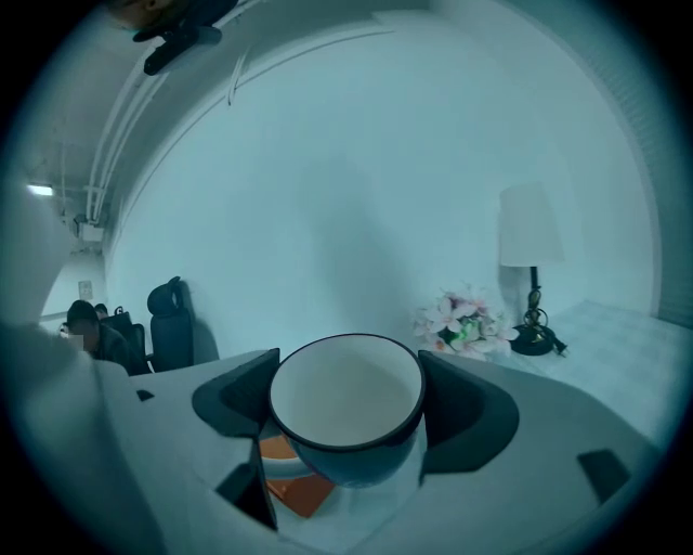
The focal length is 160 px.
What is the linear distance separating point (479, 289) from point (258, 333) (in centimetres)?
62.4

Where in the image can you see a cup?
[347, 412]

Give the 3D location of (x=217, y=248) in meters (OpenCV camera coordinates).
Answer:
(-0.487, -0.102, 0.521)

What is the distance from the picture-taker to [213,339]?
0.567 meters

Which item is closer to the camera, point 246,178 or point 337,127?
point 337,127

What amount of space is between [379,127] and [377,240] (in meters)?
0.334

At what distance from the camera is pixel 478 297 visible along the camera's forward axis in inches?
9.76

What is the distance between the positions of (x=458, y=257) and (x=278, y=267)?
48.6 cm

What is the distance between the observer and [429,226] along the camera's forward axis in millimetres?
365

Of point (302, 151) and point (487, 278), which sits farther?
point (302, 151)

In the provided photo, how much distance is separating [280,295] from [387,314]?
308mm

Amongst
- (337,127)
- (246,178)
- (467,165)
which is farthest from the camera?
(246,178)

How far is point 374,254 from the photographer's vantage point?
40.0 centimetres

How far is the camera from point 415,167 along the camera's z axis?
358 millimetres

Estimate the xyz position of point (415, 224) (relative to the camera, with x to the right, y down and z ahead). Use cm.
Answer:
(16.7, -12.4, 37.3)

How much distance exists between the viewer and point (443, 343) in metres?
0.248

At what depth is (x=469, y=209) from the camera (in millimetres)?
338

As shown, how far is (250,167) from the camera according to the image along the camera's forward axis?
1.530 feet
